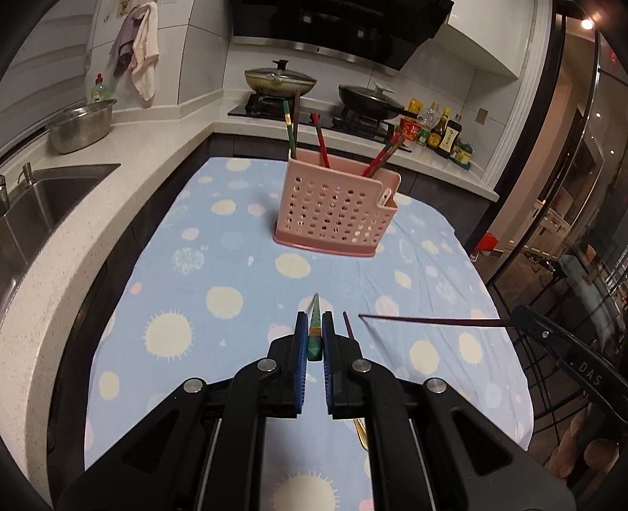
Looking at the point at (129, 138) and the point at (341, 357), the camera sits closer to the point at (341, 357).
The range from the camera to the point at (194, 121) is 636 millimetres.
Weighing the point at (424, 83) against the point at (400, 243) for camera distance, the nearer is the point at (400, 243).
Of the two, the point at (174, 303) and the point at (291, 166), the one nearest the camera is the point at (174, 303).
